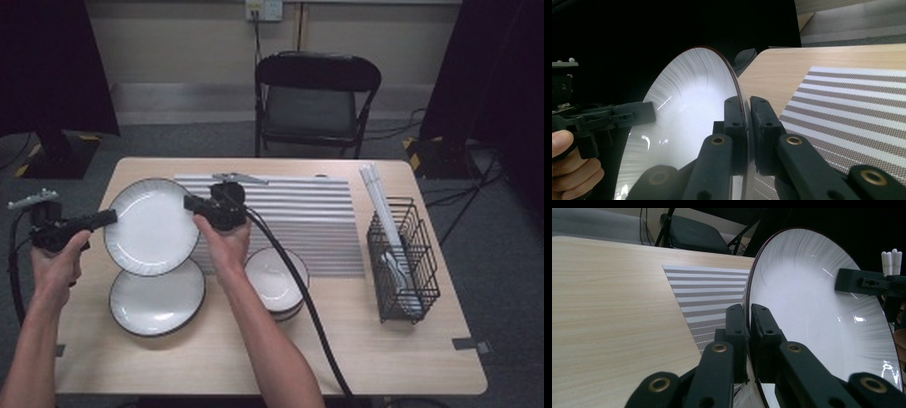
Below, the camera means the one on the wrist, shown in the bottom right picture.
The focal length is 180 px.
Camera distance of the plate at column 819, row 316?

The z-distance from the camera to the plate at column 819, row 316 is 0.182 meters.

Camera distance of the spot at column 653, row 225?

The z-distance from the camera to the spot at column 653, row 225 is 1.413 meters.

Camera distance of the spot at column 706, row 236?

The z-distance from the camera to the spot at column 706, row 236 is 1.088 meters.

